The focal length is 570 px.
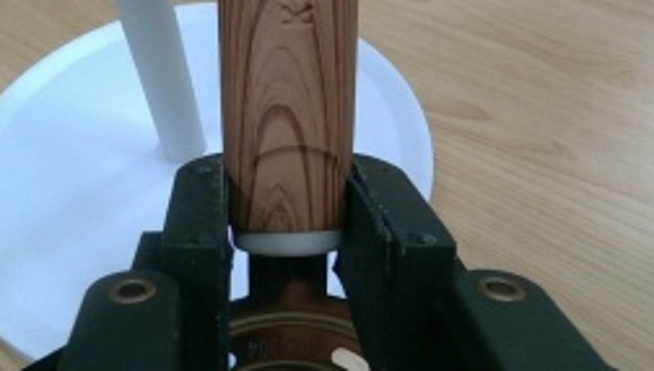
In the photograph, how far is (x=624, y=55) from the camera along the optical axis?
290mm

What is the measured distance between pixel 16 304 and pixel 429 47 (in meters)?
0.22

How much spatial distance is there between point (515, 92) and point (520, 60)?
0.02m

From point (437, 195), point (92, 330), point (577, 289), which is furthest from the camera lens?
point (437, 195)

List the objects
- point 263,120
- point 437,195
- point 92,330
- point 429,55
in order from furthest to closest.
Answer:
point 429,55 → point 437,195 → point 263,120 → point 92,330

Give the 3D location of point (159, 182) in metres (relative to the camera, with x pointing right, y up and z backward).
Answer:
(-0.069, 0.001, -0.227)

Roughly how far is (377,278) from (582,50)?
0.26 metres

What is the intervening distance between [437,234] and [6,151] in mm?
225

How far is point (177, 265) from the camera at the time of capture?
0.235 ft

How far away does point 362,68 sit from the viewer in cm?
26.8

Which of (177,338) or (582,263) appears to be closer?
(177,338)

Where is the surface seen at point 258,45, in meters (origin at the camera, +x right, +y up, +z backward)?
(-0.011, 0.022, -0.089)

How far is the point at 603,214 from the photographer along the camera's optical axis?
234mm

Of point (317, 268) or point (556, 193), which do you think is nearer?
point (317, 268)

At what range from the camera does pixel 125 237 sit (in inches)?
8.31

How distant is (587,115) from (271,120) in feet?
0.70

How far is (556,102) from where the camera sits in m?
0.27

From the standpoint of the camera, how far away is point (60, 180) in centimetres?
22.8

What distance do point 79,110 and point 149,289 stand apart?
0.700ft

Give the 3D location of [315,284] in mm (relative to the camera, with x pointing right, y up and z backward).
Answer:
(-2, -17, -96)

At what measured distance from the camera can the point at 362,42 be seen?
277 millimetres

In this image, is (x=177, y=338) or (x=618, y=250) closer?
(x=177, y=338)

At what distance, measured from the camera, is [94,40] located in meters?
0.28
